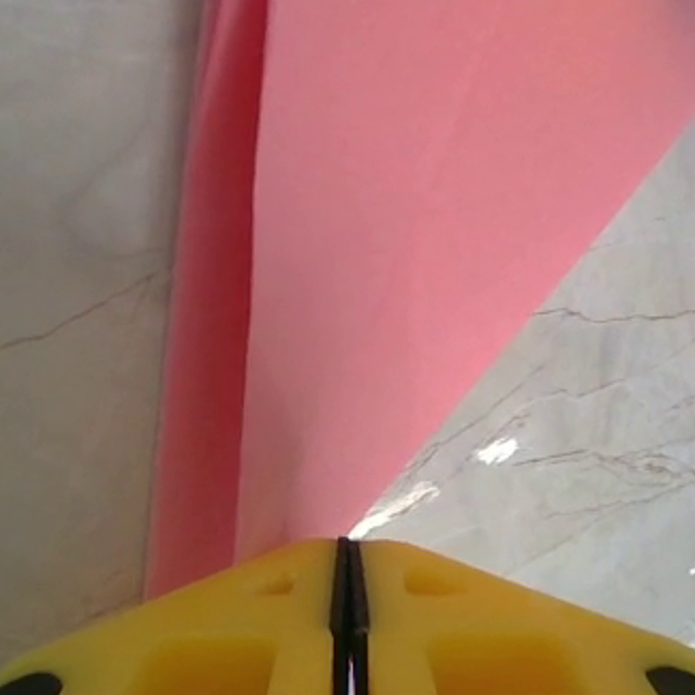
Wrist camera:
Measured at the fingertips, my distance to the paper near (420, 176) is 4.6 cm.
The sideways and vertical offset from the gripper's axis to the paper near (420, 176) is 0.8 cm to the right and 3.9 cm up.
